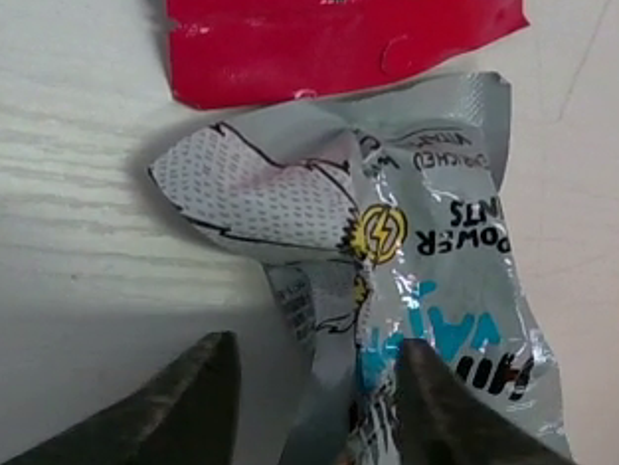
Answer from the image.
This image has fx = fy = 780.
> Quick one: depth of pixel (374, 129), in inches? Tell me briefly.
Maybe 5.9 in.
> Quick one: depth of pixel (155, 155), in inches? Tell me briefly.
Maybe 5.6 in.
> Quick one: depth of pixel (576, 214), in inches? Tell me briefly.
Maybe 7.9 in.
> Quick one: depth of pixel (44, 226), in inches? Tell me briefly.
Maybe 5.2 in.
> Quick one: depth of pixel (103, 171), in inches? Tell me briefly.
Maybe 5.4 in.
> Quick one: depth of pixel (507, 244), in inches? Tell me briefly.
Maybe 5.8 in.
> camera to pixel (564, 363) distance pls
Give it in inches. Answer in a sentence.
The depth is 8.0 in.
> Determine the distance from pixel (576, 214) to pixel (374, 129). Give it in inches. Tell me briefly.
Estimated: 3.0 in.
